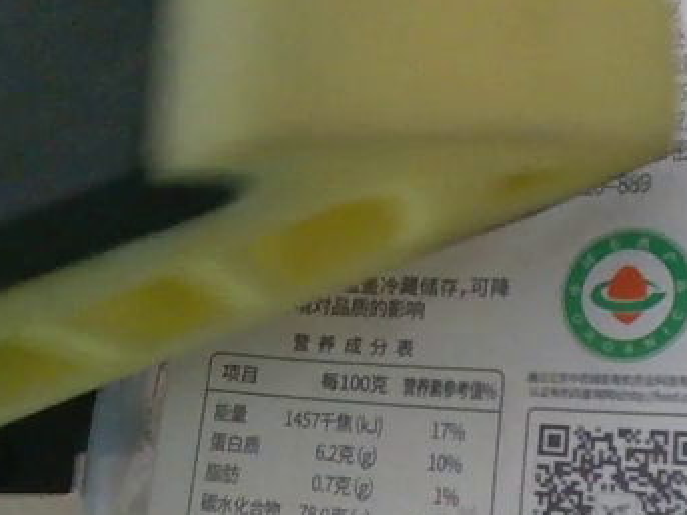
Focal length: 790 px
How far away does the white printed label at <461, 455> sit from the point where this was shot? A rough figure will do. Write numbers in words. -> Seven centimetres
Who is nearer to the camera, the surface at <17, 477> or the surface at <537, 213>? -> The surface at <537, 213>
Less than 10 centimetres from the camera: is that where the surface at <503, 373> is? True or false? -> True
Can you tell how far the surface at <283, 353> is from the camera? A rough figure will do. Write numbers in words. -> Seven centimetres
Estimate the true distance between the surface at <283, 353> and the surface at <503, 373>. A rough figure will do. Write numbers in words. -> Two centimetres
